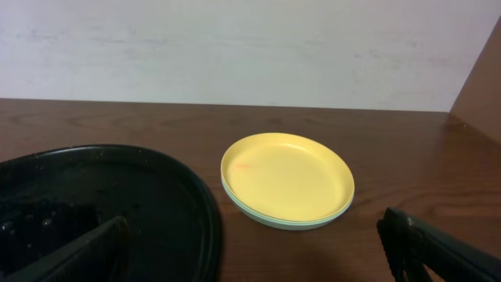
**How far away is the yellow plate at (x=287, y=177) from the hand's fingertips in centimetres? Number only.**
28.8

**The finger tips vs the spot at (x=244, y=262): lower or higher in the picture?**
higher

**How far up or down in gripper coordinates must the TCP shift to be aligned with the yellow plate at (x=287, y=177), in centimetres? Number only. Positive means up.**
-13.5

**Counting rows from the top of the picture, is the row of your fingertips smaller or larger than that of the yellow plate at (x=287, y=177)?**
larger

